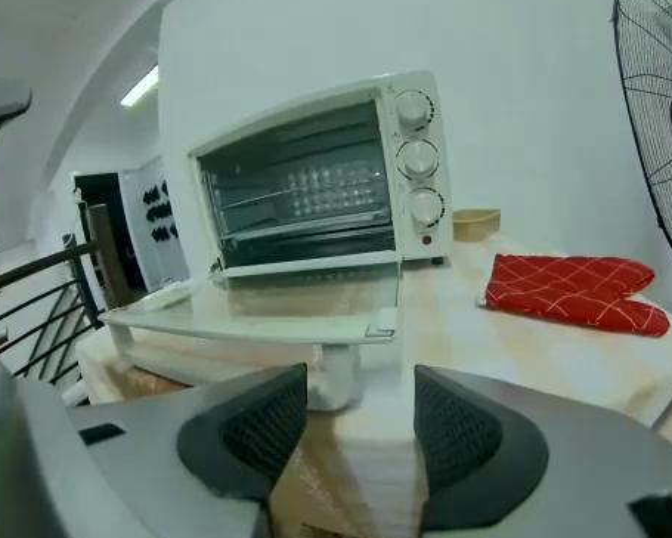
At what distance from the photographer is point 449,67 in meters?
0.44

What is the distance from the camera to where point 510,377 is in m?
0.11

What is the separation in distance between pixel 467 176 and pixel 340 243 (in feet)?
1.49

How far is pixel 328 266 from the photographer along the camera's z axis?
34.0 centimetres

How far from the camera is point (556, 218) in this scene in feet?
1.61

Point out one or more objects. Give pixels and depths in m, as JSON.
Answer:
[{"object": "oven", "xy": [315, 188], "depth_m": 0.551}]

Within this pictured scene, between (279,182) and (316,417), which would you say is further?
(279,182)

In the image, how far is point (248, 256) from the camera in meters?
0.42

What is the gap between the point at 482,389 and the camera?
2.84 inches

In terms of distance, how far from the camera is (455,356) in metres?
0.14

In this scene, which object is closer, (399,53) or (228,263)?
(228,263)

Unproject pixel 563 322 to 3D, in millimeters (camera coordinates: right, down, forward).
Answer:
(188, 48, 130)

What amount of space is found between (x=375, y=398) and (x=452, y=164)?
25.22 inches

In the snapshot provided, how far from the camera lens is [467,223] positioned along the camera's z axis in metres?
0.38

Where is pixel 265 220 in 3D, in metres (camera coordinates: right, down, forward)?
(-0.175, -0.116, 0.531)

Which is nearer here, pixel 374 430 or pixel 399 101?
pixel 374 430

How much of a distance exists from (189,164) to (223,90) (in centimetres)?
57.8

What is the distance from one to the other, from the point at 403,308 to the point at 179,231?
3.523 feet
